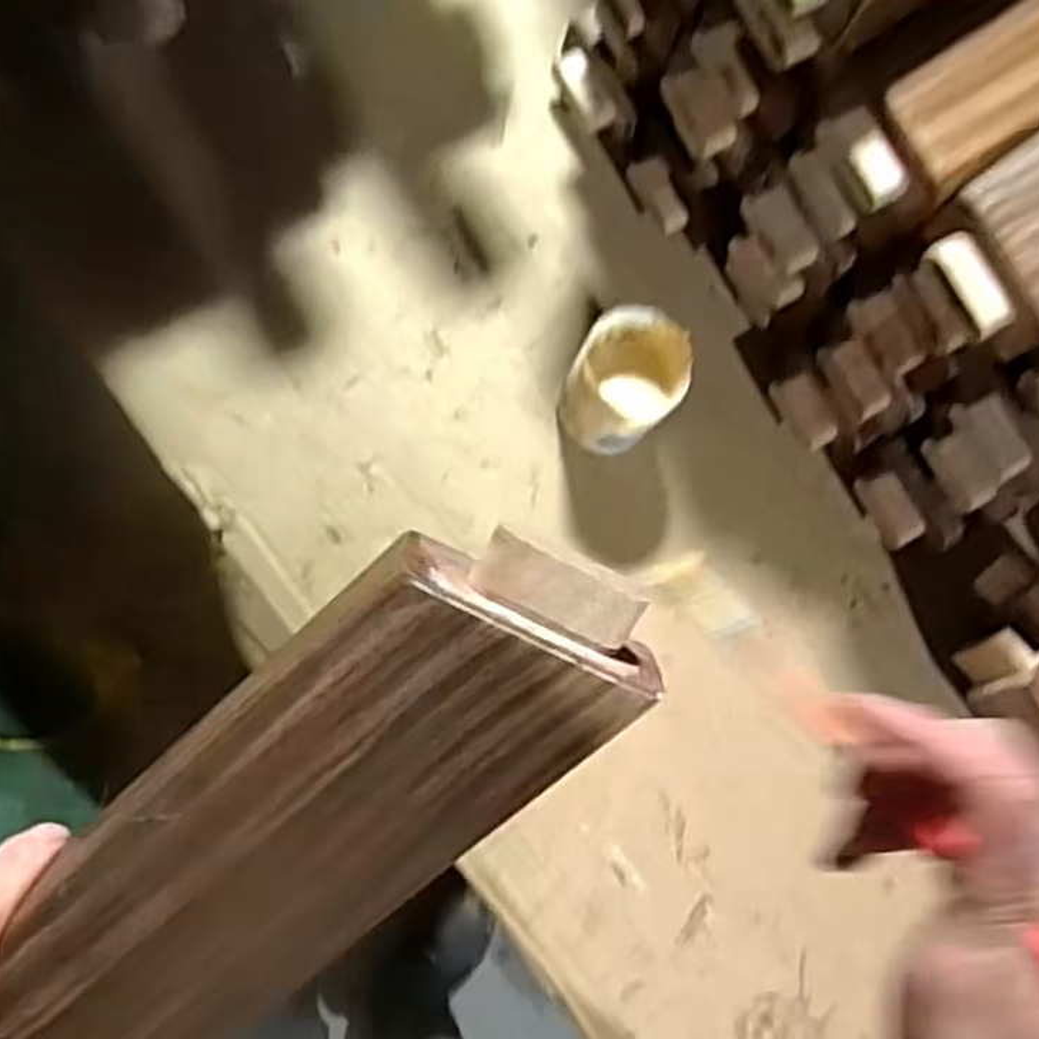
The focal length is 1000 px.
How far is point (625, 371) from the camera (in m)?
0.565
